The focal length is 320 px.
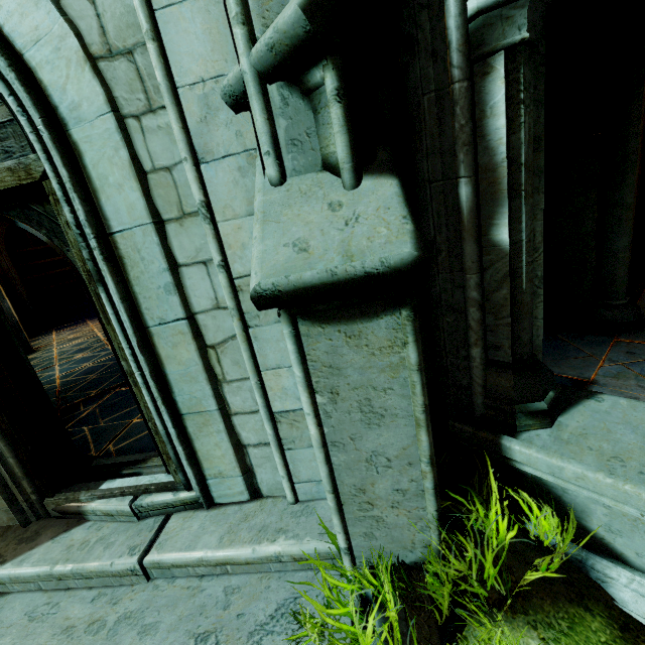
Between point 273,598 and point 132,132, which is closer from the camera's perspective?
point 132,132

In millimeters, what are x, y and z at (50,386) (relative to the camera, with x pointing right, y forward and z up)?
(-5172, 6141, -1219)

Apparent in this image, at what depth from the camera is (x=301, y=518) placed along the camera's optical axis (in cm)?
248

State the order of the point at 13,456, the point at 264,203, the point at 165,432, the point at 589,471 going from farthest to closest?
1. the point at 13,456
2. the point at 165,432
3. the point at 589,471
4. the point at 264,203

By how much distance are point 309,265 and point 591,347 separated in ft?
12.8

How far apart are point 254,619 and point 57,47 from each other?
3.54 meters

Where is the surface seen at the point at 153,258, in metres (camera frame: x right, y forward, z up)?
(-1.10, 2.10, 0.42)

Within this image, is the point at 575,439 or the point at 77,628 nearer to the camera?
the point at 575,439

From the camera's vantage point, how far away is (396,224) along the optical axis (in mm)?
1228

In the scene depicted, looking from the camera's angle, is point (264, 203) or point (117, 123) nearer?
point (264, 203)

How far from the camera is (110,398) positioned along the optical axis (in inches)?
203

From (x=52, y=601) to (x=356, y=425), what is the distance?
2.91m

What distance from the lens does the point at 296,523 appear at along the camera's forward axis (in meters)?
2.45

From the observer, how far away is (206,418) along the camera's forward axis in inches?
97.4

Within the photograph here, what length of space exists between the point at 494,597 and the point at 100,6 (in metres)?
3.75

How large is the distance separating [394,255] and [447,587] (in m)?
1.76

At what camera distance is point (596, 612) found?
158 cm

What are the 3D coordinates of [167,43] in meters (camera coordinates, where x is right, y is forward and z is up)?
(-0.81, 1.68, 1.46)

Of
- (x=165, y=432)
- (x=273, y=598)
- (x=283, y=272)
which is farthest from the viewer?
(x=165, y=432)

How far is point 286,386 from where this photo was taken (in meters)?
2.31

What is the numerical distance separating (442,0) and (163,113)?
1.52m

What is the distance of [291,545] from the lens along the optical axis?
228 centimetres

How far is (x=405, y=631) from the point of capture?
1715mm
